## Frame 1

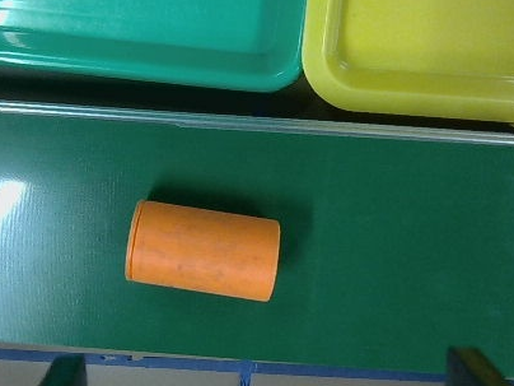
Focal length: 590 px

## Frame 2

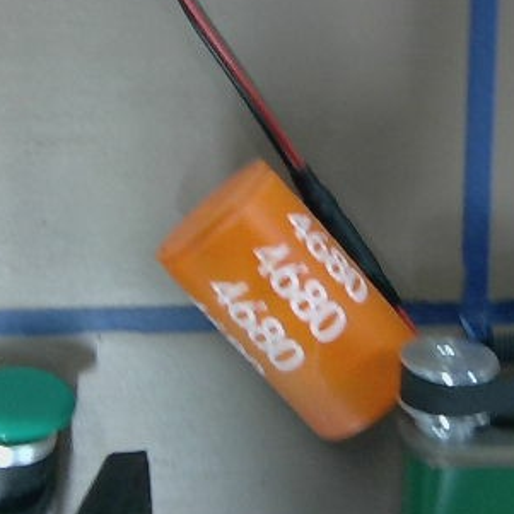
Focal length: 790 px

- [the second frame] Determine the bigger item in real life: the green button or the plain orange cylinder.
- The plain orange cylinder
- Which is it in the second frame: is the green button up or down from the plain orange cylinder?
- Down
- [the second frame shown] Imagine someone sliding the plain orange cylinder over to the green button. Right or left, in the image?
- Left
